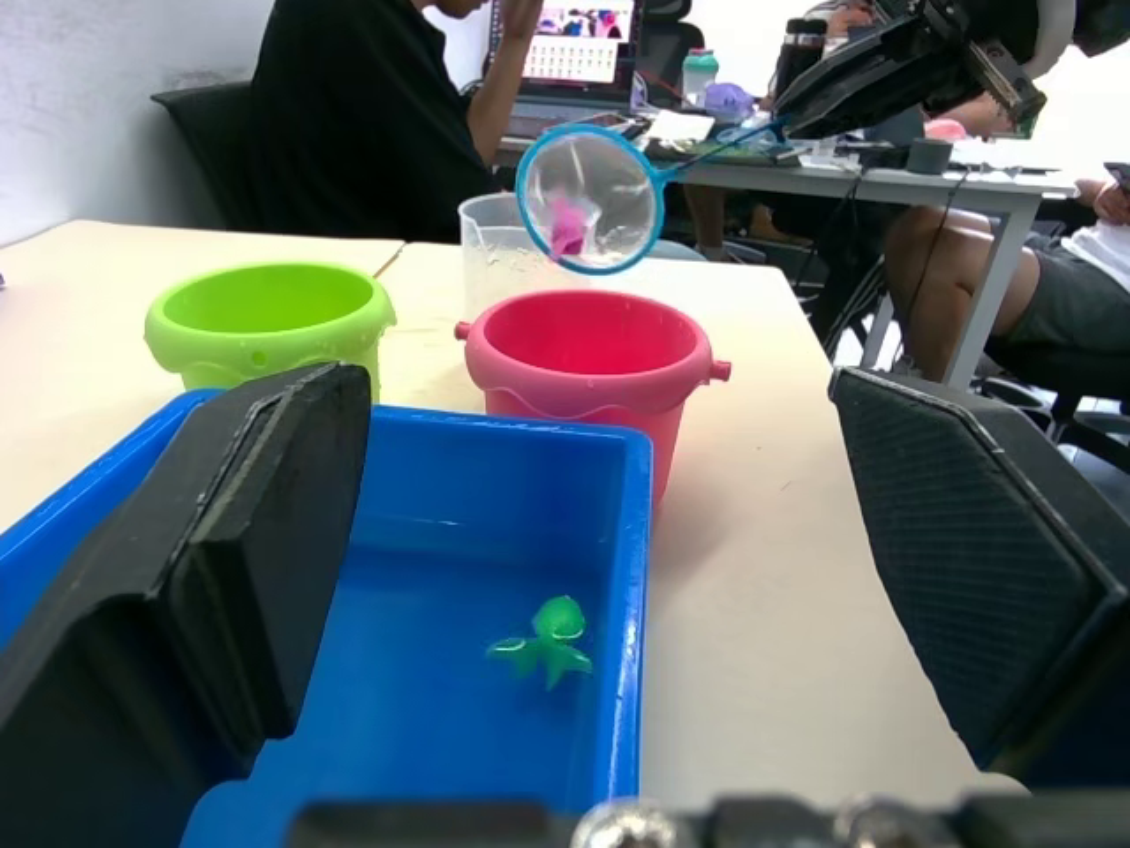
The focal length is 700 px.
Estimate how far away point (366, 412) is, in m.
0.10
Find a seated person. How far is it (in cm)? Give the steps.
Pixel: (380, 122)
Edge pixels: (246, 107), (507, 122)
Size in the image = sqrt((507 - 246)**2 + (122 - 107)**2) = 261 px
Physical size ~ 36.2 cm
Depth = focal length * physical size / size in the image = 700 * 36.2 / 261 = 97.1 cm
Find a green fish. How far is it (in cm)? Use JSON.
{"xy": [549, 638], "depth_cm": 23.5}
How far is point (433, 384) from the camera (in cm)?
42.5
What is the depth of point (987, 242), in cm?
122.3
